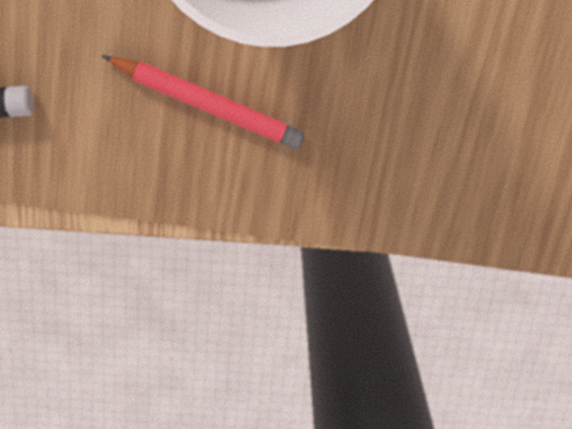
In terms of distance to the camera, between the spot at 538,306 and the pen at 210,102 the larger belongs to the spot at 538,306.
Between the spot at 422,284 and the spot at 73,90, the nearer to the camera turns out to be the spot at 73,90.
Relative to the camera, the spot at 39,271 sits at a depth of 138 centimeters.
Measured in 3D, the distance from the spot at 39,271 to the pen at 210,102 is 106 centimeters.
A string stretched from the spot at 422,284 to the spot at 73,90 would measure 107 centimeters.
